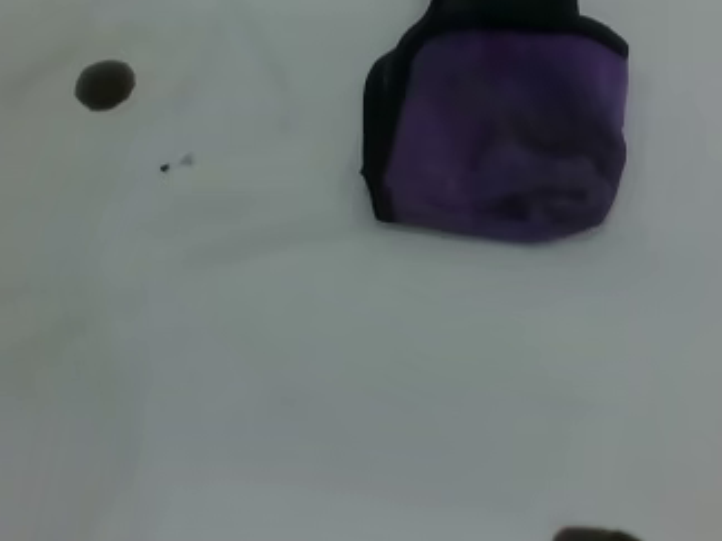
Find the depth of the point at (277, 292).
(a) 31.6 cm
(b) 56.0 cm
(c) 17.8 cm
b
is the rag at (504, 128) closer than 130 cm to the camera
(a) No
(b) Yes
b
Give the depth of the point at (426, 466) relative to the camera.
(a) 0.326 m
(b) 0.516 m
b
